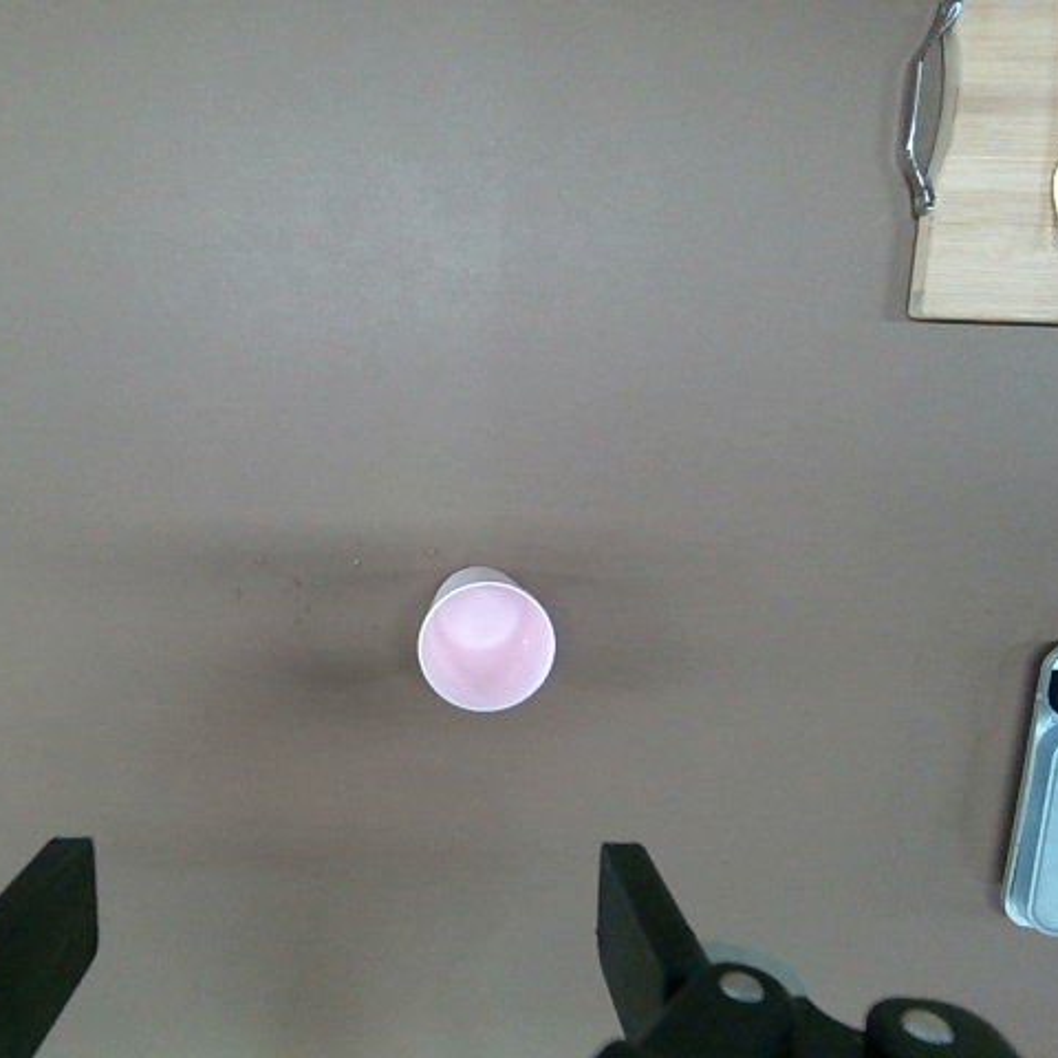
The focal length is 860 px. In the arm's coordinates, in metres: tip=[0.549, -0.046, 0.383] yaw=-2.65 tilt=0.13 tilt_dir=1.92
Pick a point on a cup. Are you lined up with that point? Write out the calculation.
Cup: pixel (483, 633)
Going straight down, the gripper lands at: (400, 500)
Offset right in the picture: about 0.053 m
Offset up in the picture: about -0.087 m
Picture right, in the arm's axes = (cos(yaw), sin(yaw)) = (cos(-2.65), sin(-2.65)) = (-0.882, -0.472)
Picture up, in the arm's axes = (-sin(yaw), cos(yaw)) = (0.472, -0.882)
Move = offset right * picture right + offset up * picture up = 0.053 * (-0.882, -0.472) + (-0.087) * (0.472, -0.882) = (-0.088, 0.052) m
Target = tip + move = (0.549, -0.046) + (-0.088, 0.052) = (0.461, 0.006) m
Length of the move = sqrt((-0.088)^2 + 0.052^2) = 0.102 m
Lined up (within 0.02 m)? 0.102 >= 0.02, so no
